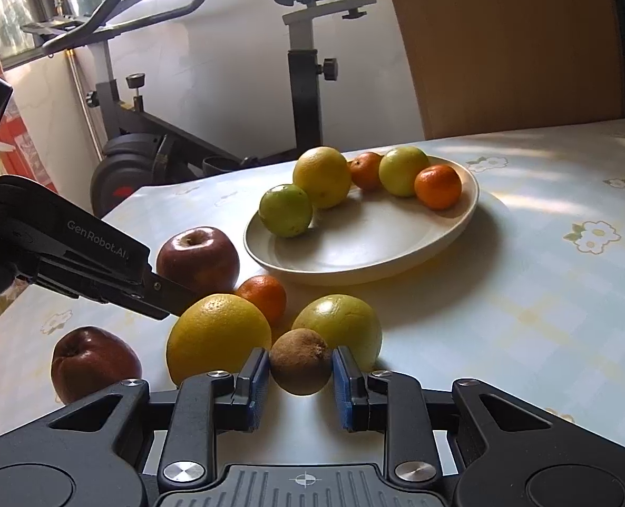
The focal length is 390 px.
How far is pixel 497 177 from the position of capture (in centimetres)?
34.4

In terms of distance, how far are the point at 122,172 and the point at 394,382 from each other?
1.18 metres

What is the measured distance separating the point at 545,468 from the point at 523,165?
370 mm

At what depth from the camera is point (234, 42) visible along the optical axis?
3.551 ft

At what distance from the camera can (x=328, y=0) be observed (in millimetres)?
735

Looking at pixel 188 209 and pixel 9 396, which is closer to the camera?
pixel 9 396

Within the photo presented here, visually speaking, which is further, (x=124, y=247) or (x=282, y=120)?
(x=282, y=120)

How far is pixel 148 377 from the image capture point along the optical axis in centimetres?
25.0

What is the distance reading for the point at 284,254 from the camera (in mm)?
327

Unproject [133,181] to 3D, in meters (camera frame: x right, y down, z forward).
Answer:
(-0.539, -0.221, 1.083)

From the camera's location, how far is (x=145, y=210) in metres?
0.59

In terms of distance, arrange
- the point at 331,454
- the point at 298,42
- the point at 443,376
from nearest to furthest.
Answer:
1. the point at 331,454
2. the point at 443,376
3. the point at 298,42

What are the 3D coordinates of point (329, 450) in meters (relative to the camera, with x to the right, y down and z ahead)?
(0.008, 0.093, 0.169)

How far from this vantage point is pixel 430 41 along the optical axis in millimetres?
445

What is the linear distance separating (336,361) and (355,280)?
0.13 metres

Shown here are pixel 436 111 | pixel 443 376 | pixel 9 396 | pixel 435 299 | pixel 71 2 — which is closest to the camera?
pixel 443 376

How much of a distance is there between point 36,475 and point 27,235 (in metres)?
0.13

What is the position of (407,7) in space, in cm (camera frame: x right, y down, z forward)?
(12.5, -32.0, 42.5)

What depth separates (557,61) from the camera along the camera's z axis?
0.40 meters

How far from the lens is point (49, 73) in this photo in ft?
3.64

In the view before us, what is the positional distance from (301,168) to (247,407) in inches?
11.44

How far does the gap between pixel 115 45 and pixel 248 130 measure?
619 mm
